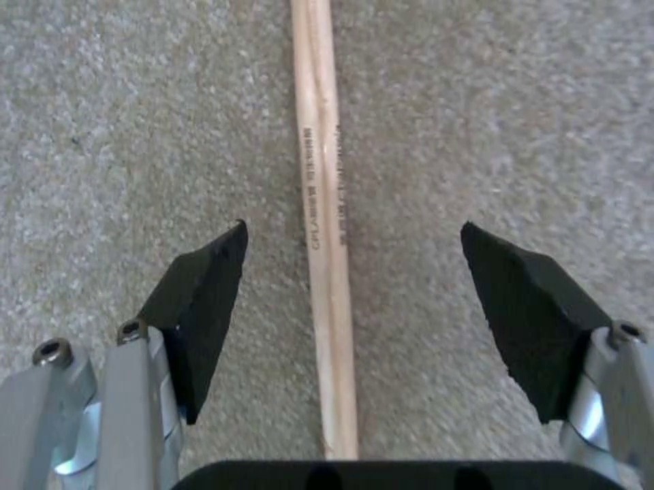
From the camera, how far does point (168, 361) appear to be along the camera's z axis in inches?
3.22

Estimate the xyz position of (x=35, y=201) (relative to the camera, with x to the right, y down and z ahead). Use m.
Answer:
(-0.135, -0.015, 0.152)

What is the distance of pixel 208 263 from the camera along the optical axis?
0.100m

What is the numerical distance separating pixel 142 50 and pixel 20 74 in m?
0.058

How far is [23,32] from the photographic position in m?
0.148

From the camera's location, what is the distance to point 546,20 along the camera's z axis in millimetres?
132

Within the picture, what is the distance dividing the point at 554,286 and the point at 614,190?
0.248 ft

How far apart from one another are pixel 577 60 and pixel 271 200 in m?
0.132

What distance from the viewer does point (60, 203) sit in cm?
15.1

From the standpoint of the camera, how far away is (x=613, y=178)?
134 mm

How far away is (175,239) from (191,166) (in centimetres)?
2.6

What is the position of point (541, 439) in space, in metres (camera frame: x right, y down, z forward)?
(0.093, 0.063, 0.142)

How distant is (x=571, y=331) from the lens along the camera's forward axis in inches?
3.12

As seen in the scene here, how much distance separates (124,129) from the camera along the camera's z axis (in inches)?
5.78

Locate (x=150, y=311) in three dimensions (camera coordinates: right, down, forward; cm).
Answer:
(-4.6, 1.3, 8.6)

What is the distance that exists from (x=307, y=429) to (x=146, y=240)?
0.098 metres

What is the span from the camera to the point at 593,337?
7.7 cm

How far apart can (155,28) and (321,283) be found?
0.111m
